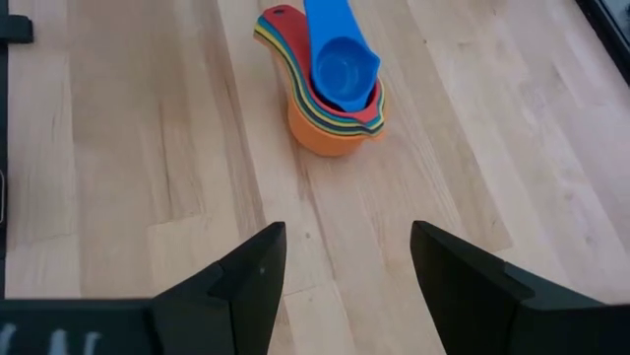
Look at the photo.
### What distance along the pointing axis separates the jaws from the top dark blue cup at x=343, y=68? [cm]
17.0 cm

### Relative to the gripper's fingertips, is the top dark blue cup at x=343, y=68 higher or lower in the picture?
higher

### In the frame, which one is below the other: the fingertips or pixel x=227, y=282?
pixel x=227, y=282

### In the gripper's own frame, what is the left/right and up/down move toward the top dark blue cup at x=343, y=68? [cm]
right by 1.0 cm, then up by 4.9 cm

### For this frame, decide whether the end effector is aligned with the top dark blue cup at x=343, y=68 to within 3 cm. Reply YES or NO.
NO

